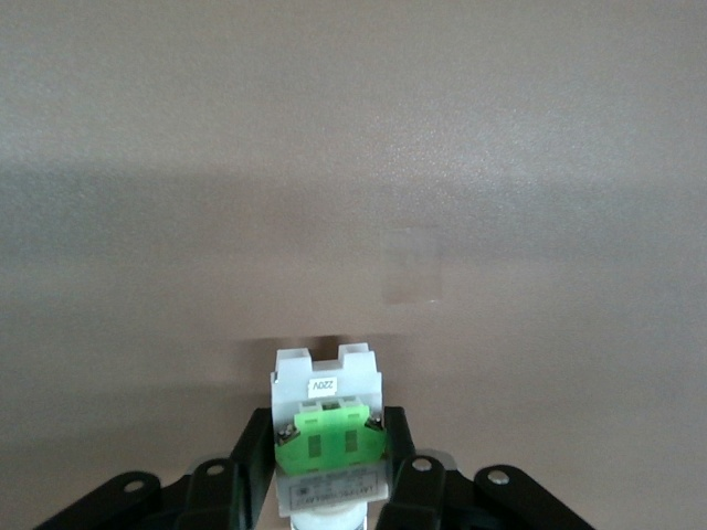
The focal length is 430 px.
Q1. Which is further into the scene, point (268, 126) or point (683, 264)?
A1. point (683, 264)

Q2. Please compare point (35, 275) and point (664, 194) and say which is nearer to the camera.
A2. point (35, 275)

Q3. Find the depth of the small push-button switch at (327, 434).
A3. 0.138 m

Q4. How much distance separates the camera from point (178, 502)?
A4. 0.108 m

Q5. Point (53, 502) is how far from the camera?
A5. 0.158 m

